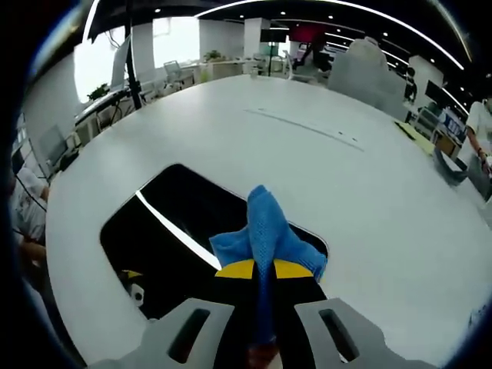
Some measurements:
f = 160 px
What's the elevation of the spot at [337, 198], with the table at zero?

approximately 0.0 cm

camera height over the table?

approximately 14.2 cm

